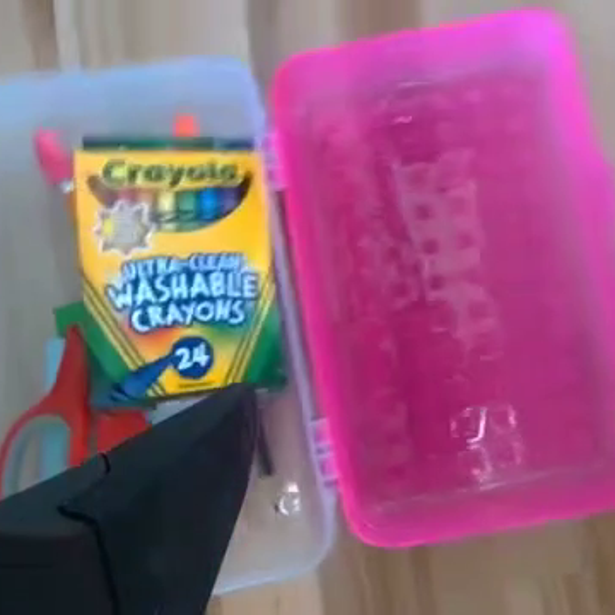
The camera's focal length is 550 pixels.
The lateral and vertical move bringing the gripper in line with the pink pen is 16.4 centimetres left and 3.4 centimetres up.
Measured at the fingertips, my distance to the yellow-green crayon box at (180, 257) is 14.1 centimetres.
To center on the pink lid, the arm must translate right.
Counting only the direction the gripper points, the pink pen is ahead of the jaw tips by 15.7 centimetres.
